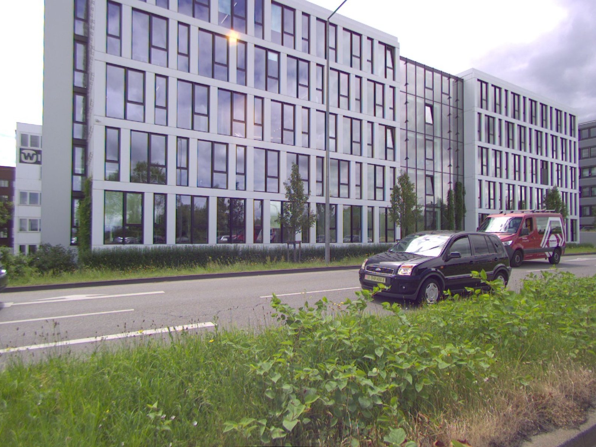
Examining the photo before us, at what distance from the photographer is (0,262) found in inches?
248

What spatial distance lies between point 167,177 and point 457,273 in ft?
60.9

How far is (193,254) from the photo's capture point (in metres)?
22.0

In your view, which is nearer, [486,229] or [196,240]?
[486,229]

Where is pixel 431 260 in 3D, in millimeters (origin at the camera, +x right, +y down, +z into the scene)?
(2778, 752, 7803)

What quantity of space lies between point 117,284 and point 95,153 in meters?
13.6

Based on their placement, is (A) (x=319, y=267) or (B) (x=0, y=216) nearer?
(A) (x=319, y=267)

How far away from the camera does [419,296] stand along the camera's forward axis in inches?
322

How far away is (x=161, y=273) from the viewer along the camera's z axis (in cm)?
1042

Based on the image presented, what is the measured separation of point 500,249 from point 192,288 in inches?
297

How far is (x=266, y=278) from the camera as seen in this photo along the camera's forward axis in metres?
10.7

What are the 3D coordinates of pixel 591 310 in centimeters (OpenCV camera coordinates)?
(397, 113, 518)

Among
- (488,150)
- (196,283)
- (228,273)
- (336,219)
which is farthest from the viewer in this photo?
(488,150)

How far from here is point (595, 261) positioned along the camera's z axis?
1736 centimetres

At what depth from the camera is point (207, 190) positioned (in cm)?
2360

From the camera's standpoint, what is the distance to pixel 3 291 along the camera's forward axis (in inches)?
248

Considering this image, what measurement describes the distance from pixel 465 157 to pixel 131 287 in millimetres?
40090

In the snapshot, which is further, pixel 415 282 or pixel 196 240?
pixel 196 240

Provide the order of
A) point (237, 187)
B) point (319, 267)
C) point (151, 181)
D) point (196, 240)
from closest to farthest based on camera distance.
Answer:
point (319, 267) → point (151, 181) → point (196, 240) → point (237, 187)

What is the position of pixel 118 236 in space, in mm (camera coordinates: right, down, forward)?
(-10454, 746, 20785)

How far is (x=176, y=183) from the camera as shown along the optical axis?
2250 cm

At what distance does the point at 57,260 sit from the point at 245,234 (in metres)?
11.2

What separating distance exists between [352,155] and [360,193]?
3050 mm
